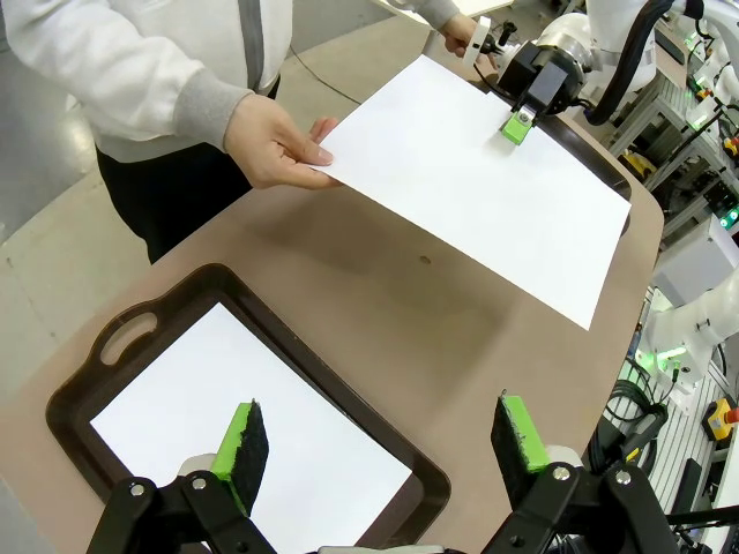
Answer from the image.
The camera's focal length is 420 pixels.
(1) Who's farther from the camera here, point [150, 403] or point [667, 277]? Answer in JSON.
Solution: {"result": "point [667, 277]"}
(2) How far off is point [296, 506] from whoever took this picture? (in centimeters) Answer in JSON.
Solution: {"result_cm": 39.5}
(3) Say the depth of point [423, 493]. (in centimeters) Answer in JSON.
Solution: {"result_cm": 43.3}
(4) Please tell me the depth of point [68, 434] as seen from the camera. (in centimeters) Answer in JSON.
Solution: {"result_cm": 35.3}
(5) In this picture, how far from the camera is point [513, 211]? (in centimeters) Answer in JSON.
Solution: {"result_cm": 38.9}
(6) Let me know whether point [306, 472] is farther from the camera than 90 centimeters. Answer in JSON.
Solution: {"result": false}
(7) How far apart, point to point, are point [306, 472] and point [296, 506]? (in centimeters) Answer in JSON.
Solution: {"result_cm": 3.9}
